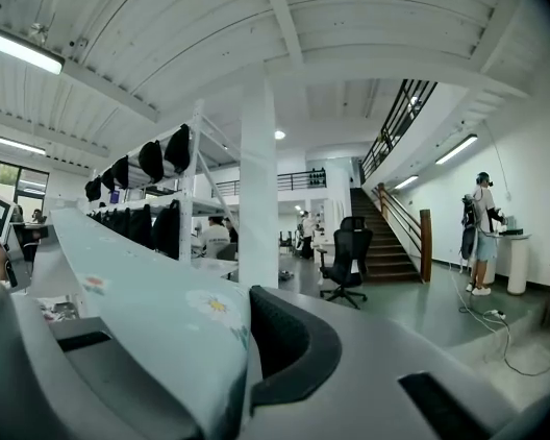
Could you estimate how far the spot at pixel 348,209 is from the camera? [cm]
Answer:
Its depth is about 269.5 centimetres.
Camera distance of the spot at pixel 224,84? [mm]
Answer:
The spot at pixel 224,84 sits about 1226 millimetres away.
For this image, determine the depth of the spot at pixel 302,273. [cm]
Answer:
Somewhere near 348.0 centimetres.
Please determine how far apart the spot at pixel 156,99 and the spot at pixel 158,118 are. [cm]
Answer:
Straight line: 25.8 centimetres.
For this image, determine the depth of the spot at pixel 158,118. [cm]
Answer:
Approximately 149.7 centimetres.
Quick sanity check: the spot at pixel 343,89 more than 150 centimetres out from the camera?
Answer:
yes
